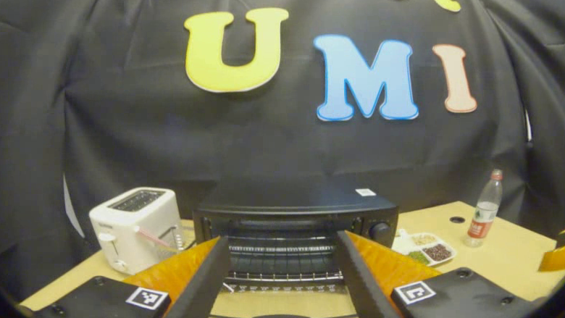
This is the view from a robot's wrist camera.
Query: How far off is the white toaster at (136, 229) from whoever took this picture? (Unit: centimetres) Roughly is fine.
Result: 35
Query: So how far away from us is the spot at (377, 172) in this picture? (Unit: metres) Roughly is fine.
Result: 0.70
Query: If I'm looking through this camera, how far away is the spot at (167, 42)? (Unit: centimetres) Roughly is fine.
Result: 62
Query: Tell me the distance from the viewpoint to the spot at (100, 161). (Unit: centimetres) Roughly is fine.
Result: 65
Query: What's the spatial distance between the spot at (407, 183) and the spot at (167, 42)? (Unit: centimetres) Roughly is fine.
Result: 98
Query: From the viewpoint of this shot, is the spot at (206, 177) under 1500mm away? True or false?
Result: True.
